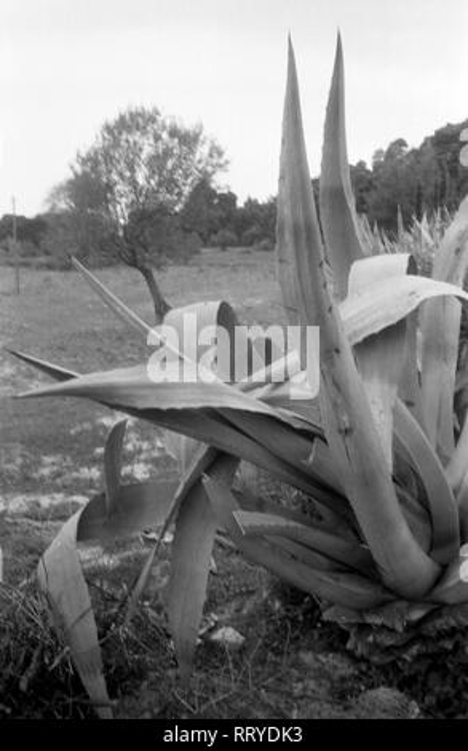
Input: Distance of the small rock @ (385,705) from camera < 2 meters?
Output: Nope
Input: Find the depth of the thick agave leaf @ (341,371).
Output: Around 3.01 meters
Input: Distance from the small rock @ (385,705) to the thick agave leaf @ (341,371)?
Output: Around 0.99 meters
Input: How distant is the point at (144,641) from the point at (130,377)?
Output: Around 0.91 meters
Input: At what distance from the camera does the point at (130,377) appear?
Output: Around 3.15 meters
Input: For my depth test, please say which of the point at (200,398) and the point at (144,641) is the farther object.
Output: The point at (144,641)
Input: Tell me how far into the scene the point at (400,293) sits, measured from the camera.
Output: Around 3.18 meters
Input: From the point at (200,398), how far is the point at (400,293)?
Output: Around 0.58 meters
